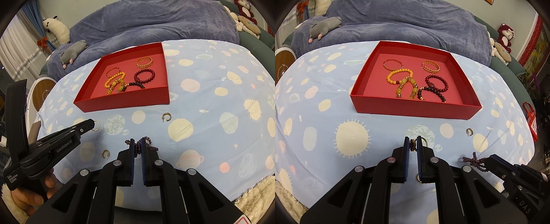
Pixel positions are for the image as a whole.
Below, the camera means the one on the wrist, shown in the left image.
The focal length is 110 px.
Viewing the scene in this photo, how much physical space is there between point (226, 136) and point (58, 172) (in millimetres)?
397

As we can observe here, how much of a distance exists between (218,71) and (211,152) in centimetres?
22.7

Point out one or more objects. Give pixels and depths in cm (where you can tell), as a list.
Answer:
- red tray (123,103): 23.0 cm
- gold ring (96,125)
- purple bead bracelet (147,143)
- gold earring (167,116): 20.0 cm

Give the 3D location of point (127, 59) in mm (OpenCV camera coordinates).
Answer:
(-41, -221, 374)

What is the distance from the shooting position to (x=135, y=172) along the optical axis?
0.160 meters

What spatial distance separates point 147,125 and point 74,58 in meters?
1.248

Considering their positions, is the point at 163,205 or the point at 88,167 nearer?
the point at 163,205

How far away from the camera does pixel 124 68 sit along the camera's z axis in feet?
1.144

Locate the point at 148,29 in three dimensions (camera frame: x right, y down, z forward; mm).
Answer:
(92, -791, 740)

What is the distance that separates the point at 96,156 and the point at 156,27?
3.445ft

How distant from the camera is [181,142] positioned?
0.165 meters

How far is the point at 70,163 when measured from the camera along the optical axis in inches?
8.12

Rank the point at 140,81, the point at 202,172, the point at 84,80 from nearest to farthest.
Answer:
the point at 202,172 < the point at 140,81 < the point at 84,80

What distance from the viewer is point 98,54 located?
0.854 m

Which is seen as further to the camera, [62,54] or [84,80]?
[62,54]

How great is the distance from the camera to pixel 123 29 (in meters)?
0.948

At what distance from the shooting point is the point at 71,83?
0.469 metres

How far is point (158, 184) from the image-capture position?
0.063m
